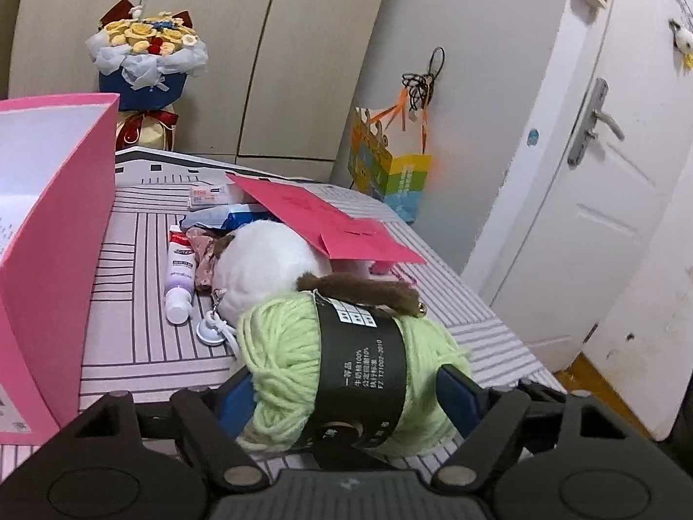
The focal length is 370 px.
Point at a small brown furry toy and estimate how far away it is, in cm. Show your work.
Position in the image: (358, 289)
Edges: (297, 281), (420, 301)
Size in the image = sqrt((420 - 297)**2 + (301 - 281)**2) = 125 px
True size ~ 6.3 cm
Distance = focal length * true size / size in the image = 370 * 6.3 / 125 = 18.6 cm
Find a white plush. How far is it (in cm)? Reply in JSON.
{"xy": [265, 267], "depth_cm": 19.7}
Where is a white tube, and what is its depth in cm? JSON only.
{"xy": [181, 282], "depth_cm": 23.8}
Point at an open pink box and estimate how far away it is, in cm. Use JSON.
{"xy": [55, 257], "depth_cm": 13.1}
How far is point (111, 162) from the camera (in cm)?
27.8
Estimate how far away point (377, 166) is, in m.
0.808
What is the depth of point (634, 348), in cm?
114.2
